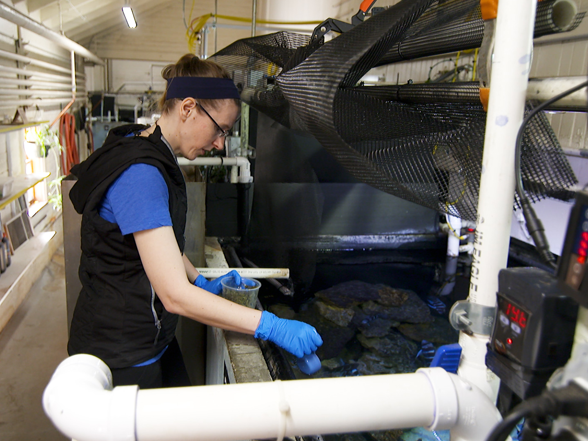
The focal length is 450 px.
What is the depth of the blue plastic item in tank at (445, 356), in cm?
83.1
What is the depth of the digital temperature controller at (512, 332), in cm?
65.3
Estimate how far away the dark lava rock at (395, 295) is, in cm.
338.1
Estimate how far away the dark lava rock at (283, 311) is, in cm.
297.7
